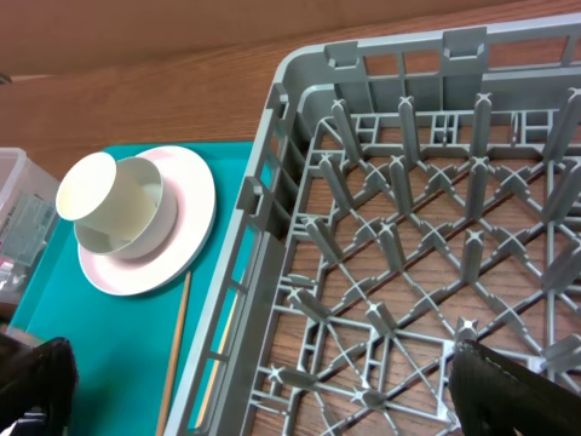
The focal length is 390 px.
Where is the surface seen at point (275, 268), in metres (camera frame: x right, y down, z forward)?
(-0.014, 0.044, 0.346)

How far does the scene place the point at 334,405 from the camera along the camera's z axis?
0.304 m

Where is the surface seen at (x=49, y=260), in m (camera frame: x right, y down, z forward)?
(-0.307, 0.055, 0.475)

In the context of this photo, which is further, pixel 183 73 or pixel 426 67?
pixel 183 73

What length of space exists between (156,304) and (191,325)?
0.053 m

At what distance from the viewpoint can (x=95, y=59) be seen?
66.4 centimetres

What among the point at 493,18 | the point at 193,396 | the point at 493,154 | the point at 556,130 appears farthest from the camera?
the point at 493,18

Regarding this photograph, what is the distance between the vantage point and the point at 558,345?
0.875 feet

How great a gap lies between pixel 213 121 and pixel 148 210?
152 mm

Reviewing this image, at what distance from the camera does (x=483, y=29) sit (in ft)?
0.975

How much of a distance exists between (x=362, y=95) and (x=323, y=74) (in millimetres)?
43

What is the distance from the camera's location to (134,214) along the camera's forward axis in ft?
1.318

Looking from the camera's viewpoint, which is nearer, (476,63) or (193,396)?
(193,396)

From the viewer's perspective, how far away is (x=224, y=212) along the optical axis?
42.7 cm

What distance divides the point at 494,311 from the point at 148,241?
0.317 metres

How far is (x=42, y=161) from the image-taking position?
592 millimetres

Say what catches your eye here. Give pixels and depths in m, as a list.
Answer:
- plate (190, 224): 0.413 m

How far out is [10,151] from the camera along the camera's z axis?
1.568 feet
